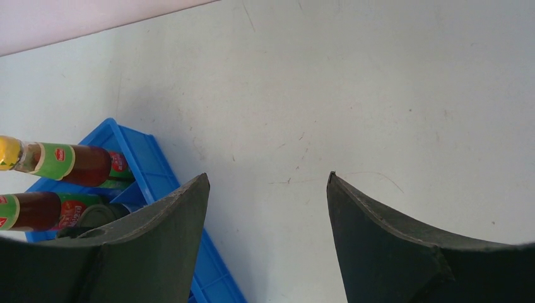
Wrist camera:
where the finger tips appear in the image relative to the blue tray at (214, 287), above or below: Above.
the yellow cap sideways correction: 24.4 centimeters to the left.
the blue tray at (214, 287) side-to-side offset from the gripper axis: 6.3 centimeters to the left.
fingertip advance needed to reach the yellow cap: 8.5 centimeters.
